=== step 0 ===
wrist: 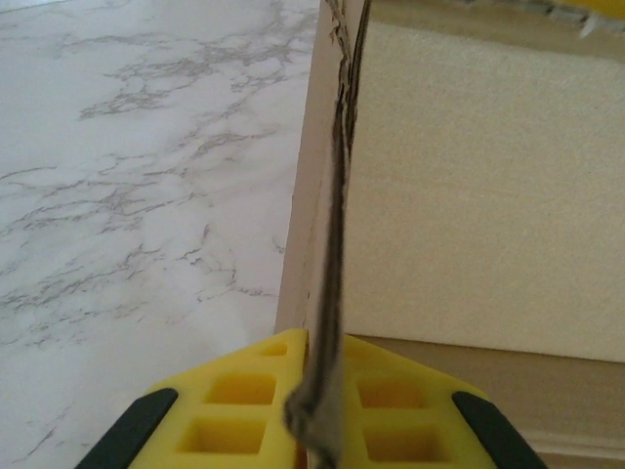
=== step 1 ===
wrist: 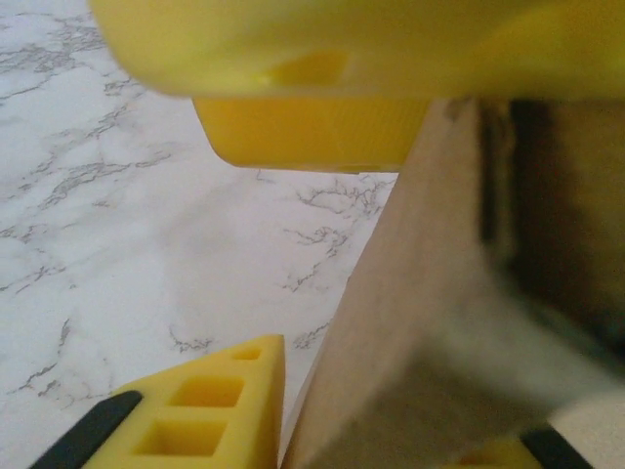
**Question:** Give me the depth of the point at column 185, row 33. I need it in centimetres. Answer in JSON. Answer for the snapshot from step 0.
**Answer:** {"result_cm": 36.2}

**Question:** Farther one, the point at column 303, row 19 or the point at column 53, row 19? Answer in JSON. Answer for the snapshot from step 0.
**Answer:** {"result": "point at column 303, row 19"}

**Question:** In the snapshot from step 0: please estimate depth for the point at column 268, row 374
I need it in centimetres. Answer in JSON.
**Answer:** {"result_cm": 7.0}

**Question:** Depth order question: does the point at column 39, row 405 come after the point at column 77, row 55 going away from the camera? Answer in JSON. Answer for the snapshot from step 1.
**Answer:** {"result": false}

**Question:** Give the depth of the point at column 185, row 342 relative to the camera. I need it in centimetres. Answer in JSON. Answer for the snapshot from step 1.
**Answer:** {"result_cm": 16.4}

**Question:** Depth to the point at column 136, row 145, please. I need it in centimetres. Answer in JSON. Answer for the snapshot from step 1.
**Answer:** {"result_cm": 21.3}

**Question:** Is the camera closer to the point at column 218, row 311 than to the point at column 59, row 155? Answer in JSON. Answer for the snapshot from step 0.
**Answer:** {"result": true}

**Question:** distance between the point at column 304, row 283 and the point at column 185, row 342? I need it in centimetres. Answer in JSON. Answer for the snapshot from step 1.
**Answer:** {"result_cm": 6.3}

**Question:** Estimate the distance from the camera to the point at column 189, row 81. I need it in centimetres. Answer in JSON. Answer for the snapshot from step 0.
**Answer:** {"result_cm": 32.0}

